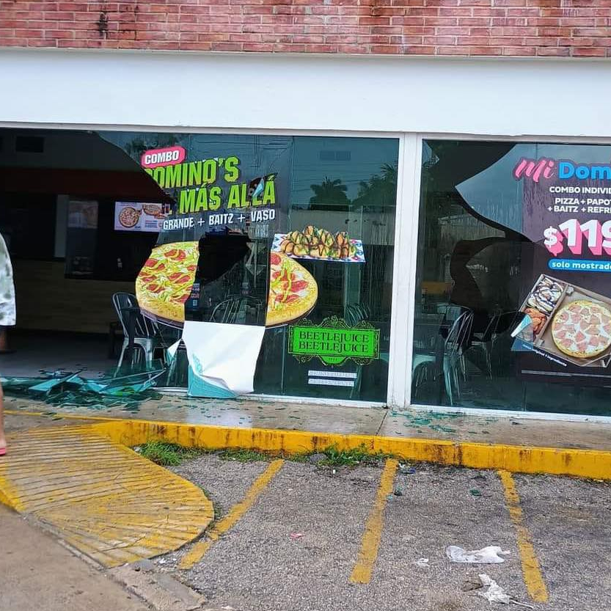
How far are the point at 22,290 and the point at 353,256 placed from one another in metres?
8.37

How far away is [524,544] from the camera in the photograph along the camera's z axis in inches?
204

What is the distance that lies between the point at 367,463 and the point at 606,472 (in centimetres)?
209

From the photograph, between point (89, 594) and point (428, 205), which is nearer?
point (89, 594)

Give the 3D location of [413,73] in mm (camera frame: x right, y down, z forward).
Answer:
(1149, -2471, 8215)

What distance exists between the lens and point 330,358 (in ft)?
28.6

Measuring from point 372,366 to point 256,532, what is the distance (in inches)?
146

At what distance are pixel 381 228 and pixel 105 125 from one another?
3311 millimetres

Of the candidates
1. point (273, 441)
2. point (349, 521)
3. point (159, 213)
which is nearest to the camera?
point (349, 521)

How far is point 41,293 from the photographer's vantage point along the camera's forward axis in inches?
577

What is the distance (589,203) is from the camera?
814 cm

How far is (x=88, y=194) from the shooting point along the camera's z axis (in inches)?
561

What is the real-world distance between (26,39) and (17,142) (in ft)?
18.1

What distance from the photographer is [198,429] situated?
7.36 meters

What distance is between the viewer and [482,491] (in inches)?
249

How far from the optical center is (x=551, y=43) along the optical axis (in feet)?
25.8

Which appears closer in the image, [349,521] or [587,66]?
[349,521]

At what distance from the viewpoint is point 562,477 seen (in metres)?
6.81

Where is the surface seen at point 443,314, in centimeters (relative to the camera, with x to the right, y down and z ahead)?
(150, 10, 849)

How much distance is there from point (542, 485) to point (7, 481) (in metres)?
4.19

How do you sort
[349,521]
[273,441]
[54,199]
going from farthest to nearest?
[54,199] → [273,441] → [349,521]

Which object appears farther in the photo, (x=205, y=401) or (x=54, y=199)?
(x=54, y=199)

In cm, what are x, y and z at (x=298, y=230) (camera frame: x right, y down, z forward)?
(-8, -83, 867)
